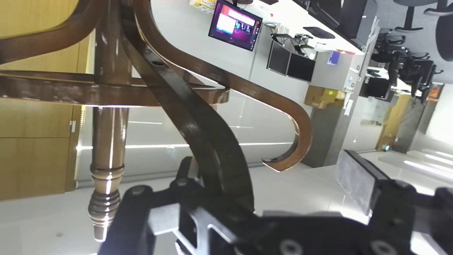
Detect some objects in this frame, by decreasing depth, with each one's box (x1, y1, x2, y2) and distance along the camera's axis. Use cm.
1. wooden door: [376, 95, 410, 151]; 590.0 cm
2. white desk: [366, 67, 422, 96]; 506.1 cm
3. computer monitor: [366, 77, 391, 100]; 487.0 cm
4. cardboard box: [305, 86, 324, 102]; 441.9 cm
5. grey cabinet: [310, 52, 364, 91]; 408.9 cm
6. computer monitor: [287, 53, 315, 82]; 366.2 cm
7. computer monitor: [266, 41, 291, 75]; 328.7 cm
8. black keyboard: [303, 27, 336, 39]; 311.1 cm
9. white desk: [238, 0, 364, 55]; 264.3 cm
10. computer monitor: [208, 0, 262, 51]; 249.5 cm
11. wooden door: [0, 0, 88, 200]; 192.4 cm

